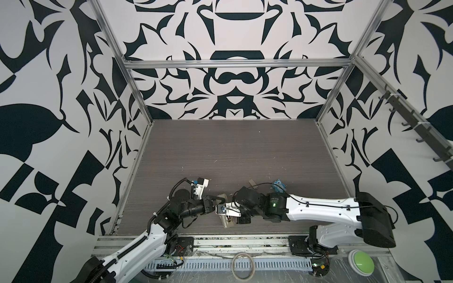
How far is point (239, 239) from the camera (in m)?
0.78
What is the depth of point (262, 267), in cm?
71.5
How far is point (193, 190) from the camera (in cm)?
72.2
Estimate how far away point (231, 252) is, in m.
0.75
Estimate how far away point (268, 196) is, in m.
0.60
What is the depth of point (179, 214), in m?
0.63
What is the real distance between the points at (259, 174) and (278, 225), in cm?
26.0
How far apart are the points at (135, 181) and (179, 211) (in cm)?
44.5
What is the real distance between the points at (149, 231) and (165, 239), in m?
0.06
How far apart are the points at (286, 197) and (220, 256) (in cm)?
41.3
